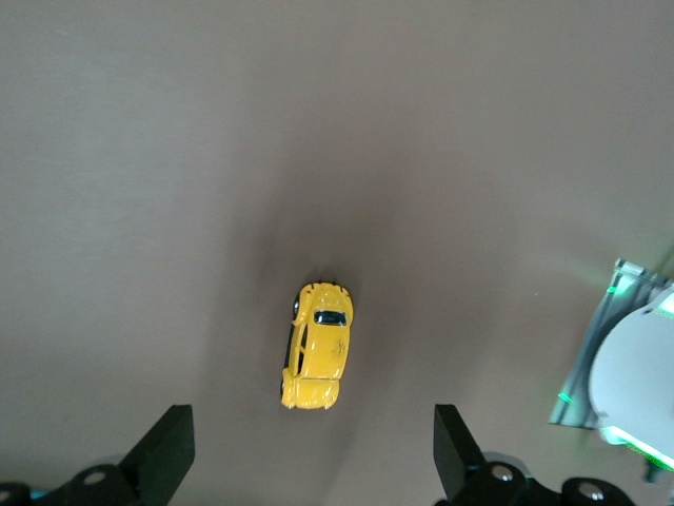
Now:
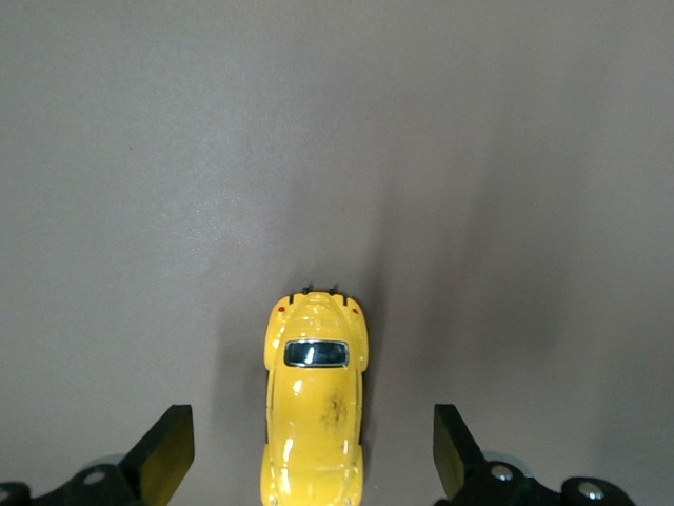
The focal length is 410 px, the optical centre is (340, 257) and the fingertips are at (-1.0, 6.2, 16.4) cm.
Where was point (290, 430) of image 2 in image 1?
[314, 356]
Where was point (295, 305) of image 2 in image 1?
[315, 290]
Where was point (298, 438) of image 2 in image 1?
[318, 360]
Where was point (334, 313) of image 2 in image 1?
[336, 296]
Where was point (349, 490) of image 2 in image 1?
[333, 390]
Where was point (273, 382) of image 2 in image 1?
[305, 331]
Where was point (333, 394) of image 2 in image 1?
[339, 339]
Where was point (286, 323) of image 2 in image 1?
[312, 300]
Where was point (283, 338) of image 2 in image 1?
[311, 309]
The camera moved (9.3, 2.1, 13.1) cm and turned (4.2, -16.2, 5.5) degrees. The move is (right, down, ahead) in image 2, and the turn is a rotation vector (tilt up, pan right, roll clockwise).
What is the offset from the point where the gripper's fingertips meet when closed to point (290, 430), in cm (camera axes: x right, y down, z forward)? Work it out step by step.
In image 1: (314, 356)
Lens distortion: small
Without the rotation = (314, 356) rotated by (-4.2, 16.2, -5.5) degrees = (444, 388)
Parallax in x = 444 − 290 = 154 px
Pixels from centre = 444 − 340 = 104 px
Depth = (focal length × move right − pixels from centre × move ahead) ÷ parallax = (410 × 9.3 − 104 × 13.1) ÷ 154 = (3813 − 1362.4) ÷ 154 = 2450.6 ÷ 154 = 15.9 cm
Right of the camera = (x − centre x) × depth ÷ focal length = (290 − 340) × 15.9 ÷ 410 = -1.9 cm
Down from the camera = (y − centre y) × depth ÷ focal length = (430 − 257) × 15.9 ÷ 410 = 6.7 cm
Offset = (right, down, depth) − fingertips = (-1.9, 6.7, 15.9) − (-1.0, 6.2, 16.4) = (-0.9, 0.5, -0.5) cm
Would closing now pinch that exact spot? yes
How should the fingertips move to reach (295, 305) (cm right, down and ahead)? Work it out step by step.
In image 1: (315, 290)
Lens distortion: small
Without the rotation = (315, 290) rotated by (-4.2, 16.2, -5.5) degrees = (438, 318)
Parallax in x = 438 − 295 = 143 px
Pixels from centre = 438 − 340 = 98 px
Depth = (focal length × move right − pixels from centre × move ahead) ÷ parallax = (410 × 9.3 − 98 × 13.1) ÷ 143 = (3813 − 1283.8) ÷ 143 = 2529.2 ÷ 143 = 17.7 cm
Right of the camera = (x − centre x) × depth ÷ focal length = (295 − 340) × 17.7 ÷ 410 = -1.9 cm
Down from the camera = (y − centre y) × depth ÷ focal length = (305 − 257) × 17.7 ÷ 410 = 2.1 cm
Offset = (right, down, depth) − fingertips = (-1.9, 2.1, 17.7) − (-1.0, 6.2, 16.4) = (-0.9, -4.1, 1.3) cm
Would closing now pinch that exact spot? no
